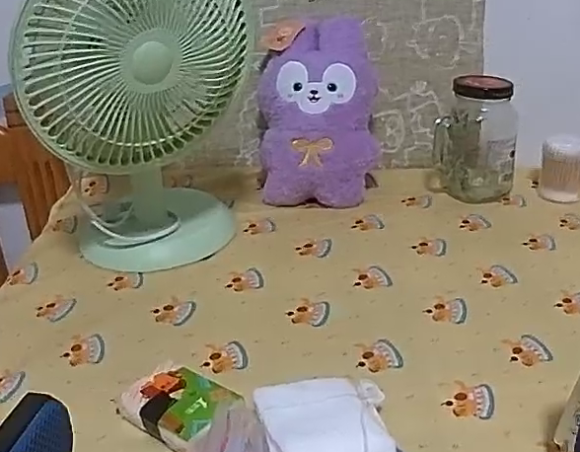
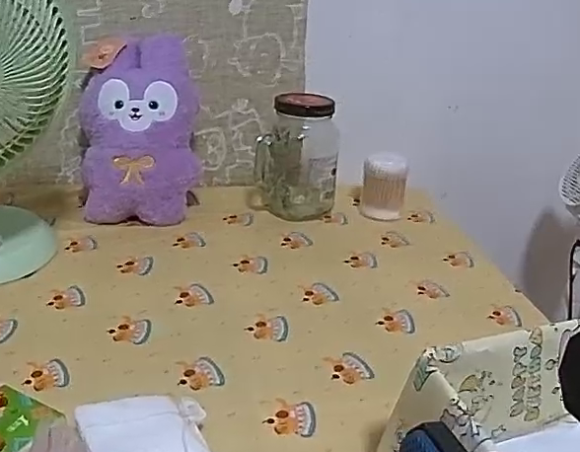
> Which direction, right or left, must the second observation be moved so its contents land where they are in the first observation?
right
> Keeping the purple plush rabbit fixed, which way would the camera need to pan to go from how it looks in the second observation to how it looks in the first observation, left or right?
left
